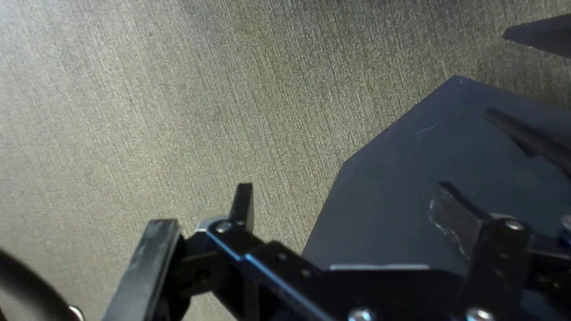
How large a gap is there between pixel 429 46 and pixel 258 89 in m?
0.461

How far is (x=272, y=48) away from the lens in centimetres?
90.1

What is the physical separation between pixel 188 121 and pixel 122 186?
417 mm

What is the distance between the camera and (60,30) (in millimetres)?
1108

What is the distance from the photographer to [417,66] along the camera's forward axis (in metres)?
0.797

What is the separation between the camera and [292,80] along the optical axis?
0.908m

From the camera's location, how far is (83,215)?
1.341m

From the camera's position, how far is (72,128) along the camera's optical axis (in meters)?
1.222

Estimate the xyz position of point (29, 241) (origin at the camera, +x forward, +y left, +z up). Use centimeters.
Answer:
(149.8, 117.7, -36.4)

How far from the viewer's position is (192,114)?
104.5 cm

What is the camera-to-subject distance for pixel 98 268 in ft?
4.634

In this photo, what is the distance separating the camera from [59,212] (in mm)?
1380

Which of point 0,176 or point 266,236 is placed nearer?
point 266,236

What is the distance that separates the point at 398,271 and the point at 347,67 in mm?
816

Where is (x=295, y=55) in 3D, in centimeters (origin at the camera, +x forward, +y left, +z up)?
(88.6, -2.3, 28.7)

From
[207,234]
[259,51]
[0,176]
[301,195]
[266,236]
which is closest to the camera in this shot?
[207,234]

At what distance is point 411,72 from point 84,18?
1.027 meters

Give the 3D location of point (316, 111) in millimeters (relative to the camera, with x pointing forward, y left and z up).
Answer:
(913, -83, 140)

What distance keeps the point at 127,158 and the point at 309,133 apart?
688 mm

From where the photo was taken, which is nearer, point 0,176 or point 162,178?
point 162,178

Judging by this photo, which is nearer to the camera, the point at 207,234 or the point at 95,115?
the point at 207,234

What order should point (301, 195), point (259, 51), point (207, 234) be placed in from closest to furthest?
point (207, 234) < point (259, 51) < point (301, 195)

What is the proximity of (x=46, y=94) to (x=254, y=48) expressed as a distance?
852 millimetres
